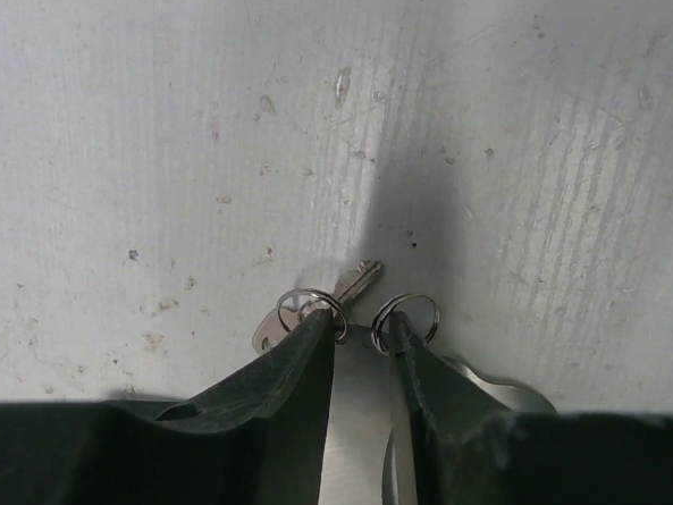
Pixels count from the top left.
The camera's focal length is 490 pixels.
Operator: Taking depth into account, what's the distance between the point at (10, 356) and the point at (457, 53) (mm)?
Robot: 201 millimetres
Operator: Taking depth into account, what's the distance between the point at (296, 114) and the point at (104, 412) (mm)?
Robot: 123 millimetres
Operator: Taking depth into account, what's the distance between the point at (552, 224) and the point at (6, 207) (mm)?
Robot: 184 millimetres
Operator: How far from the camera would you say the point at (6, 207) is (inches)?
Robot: 7.2 inches
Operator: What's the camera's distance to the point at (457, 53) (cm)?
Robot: 13.1 centimetres
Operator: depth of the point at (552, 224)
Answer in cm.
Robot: 13.6 centimetres
